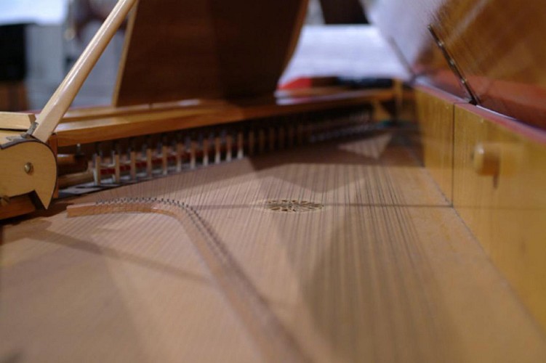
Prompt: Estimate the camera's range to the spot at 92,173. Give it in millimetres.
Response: 1212

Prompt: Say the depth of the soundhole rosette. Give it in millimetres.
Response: 1082

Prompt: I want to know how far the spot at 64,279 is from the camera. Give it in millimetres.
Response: 877

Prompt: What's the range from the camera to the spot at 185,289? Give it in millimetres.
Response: 850

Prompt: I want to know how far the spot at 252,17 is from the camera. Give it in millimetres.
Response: 1478

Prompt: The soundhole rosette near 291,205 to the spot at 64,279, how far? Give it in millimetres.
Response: 314

